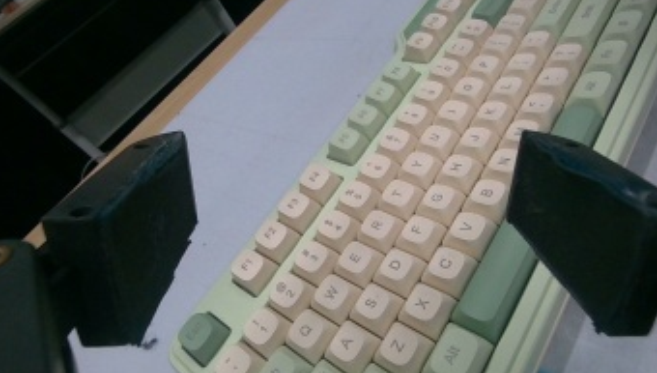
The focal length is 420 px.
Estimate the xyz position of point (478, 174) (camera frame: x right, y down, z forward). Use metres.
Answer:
(0.070, -0.005, 0.195)

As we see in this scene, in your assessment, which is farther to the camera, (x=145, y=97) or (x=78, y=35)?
(x=145, y=97)

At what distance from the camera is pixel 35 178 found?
147.7cm

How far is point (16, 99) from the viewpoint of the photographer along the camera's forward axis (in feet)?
4.424

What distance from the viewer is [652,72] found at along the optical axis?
0.196 m

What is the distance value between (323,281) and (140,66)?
5.402 feet

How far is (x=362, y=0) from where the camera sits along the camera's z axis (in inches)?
16.34

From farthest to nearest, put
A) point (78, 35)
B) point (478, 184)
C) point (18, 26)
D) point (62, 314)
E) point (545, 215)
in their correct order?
point (78, 35)
point (18, 26)
point (478, 184)
point (545, 215)
point (62, 314)

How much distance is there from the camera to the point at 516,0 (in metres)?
0.253

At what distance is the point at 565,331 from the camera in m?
0.163

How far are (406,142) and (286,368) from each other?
12.1 cm

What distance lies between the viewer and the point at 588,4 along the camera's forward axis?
22.9cm

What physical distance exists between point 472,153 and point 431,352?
3.73 inches

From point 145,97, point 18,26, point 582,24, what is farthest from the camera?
point 145,97

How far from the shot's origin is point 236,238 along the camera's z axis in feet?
0.906

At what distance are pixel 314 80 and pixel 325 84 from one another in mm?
16

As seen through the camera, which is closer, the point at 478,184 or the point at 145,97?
the point at 478,184

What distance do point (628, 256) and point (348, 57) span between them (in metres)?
0.315

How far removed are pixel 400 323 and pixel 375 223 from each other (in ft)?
0.157

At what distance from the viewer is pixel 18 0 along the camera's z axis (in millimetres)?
1034

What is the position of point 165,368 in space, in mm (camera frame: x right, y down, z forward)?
(-91, 101, 234)

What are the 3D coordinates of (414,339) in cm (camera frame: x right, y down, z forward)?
(3.2, 5.7, 15.5)

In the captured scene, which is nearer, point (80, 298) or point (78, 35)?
point (80, 298)
